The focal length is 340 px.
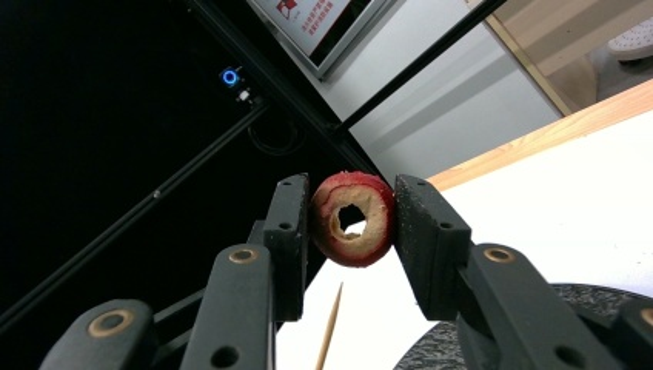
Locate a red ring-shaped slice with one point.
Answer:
(351,216)

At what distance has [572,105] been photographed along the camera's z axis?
50.22 inches

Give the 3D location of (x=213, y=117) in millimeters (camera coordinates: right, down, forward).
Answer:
(-450, -266, 1338)

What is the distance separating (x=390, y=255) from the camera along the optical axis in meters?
0.437

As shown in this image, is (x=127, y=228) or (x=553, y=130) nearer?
(x=553, y=130)

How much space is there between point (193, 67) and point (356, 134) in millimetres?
838

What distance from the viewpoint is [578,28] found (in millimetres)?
1127

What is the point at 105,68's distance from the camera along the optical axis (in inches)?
45.62

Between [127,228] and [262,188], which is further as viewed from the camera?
[262,188]

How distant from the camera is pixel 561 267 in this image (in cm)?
22.8

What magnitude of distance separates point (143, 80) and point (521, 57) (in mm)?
1393

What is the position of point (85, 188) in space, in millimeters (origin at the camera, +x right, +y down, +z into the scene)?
(-758, 14, 1047)

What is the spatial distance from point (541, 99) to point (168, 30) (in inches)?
57.70

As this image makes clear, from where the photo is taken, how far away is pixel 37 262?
3.100 feet

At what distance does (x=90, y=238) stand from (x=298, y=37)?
1.159 meters

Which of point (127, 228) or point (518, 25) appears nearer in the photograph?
point (127, 228)

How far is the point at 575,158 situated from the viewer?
0.302 m

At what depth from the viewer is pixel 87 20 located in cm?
115.7
